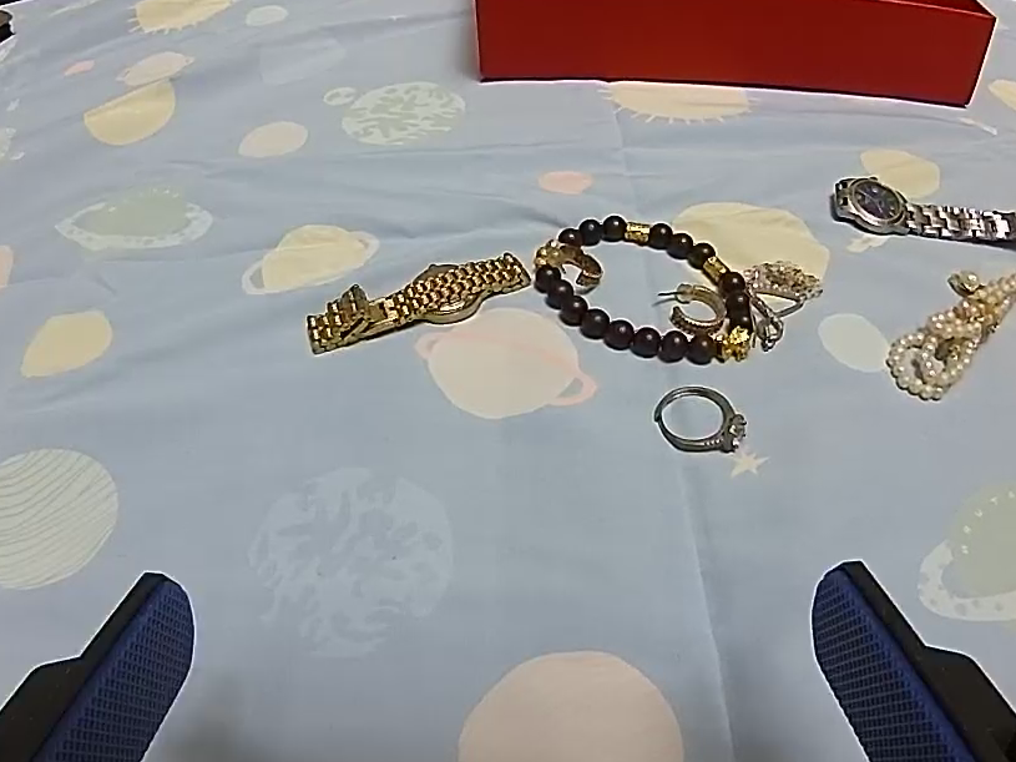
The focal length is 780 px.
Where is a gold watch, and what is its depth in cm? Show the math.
Position in the image: (418, 302)
Opposite edges: (307, 326), (529, 273)
Apparent span = sqrt((529 - 307)^2 + (326 - 273)^2) = 228 px
True span ≈ 7.0 cm
Depth = focal length * true span / apparent span = 780 * 7.0 / 228 = 23.9 cm
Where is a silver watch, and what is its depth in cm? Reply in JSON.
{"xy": [941, 215], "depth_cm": 25.4}
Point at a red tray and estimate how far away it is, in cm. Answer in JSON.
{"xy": [723, 34], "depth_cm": 29.8}
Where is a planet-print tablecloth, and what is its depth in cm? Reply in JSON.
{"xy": [206, 302], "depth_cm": 23.9}
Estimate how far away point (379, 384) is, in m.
0.214
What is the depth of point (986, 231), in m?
0.247
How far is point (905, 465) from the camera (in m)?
0.188
